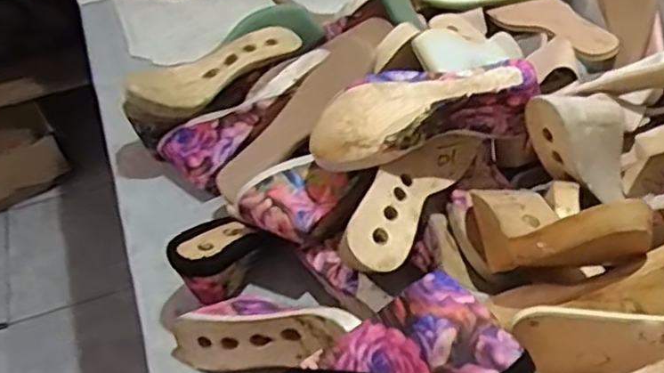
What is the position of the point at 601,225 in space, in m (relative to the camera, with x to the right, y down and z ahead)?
(0.182, 0.026, 0.440)

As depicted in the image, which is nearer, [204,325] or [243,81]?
[204,325]

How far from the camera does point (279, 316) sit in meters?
0.62

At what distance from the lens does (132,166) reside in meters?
0.90

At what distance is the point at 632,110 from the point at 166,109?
1.731 feet

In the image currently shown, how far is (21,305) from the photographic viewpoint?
1678mm

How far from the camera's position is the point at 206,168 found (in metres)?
0.83

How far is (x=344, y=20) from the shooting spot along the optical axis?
0.87 meters

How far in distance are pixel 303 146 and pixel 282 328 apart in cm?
19.9

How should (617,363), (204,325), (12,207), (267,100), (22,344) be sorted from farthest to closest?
(12,207), (22,344), (267,100), (204,325), (617,363)

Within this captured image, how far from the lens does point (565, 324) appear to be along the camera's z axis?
44.6 centimetres

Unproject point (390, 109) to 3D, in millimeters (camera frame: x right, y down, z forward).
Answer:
(58, -76, 657)

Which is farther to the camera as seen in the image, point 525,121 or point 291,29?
point 291,29

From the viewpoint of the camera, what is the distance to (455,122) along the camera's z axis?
0.66 metres

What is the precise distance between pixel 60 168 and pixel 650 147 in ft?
5.51

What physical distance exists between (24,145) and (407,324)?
1.79 m

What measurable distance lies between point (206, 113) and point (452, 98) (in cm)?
34.3

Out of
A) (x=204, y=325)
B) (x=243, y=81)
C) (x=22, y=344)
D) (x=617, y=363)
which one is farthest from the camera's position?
(x=22, y=344)

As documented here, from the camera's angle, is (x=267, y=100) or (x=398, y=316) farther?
(x=267, y=100)

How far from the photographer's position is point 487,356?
411 millimetres

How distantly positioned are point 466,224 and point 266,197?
20.8 cm

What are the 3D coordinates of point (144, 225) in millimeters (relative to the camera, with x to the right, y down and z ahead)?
(-220, 47, 806)

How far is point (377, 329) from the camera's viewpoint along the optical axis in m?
0.47
